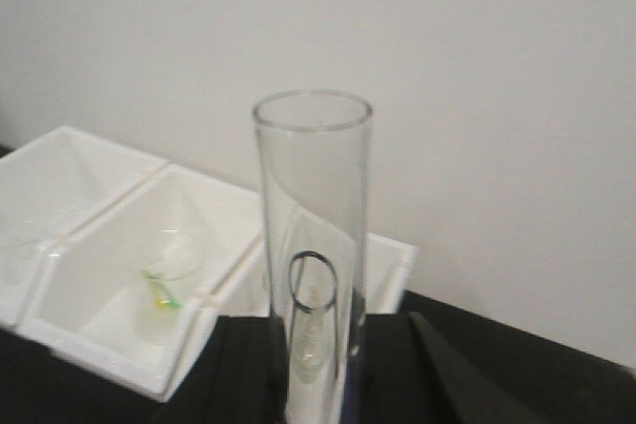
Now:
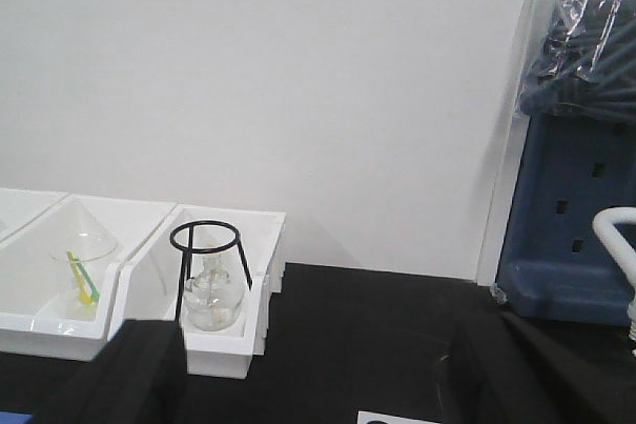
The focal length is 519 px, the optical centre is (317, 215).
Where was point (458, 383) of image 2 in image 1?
on the gripper
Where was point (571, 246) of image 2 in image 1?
out of view
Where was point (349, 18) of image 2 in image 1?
[595, 20]
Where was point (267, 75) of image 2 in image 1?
[446, 75]
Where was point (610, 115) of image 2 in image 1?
out of view
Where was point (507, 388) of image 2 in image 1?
on the gripper
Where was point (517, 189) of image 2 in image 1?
out of view
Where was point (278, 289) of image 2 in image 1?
hidden
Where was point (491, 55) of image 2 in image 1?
out of view
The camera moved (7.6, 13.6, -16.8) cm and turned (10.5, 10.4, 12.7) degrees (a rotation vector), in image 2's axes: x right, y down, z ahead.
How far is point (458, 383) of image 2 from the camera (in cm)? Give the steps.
In image 1: it moves with the camera, so can't triangulate
Depth ≈ 10.5 cm
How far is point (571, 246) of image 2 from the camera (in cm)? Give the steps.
In image 1: out of view, so can't triangulate
Depth ≈ 73.2 cm
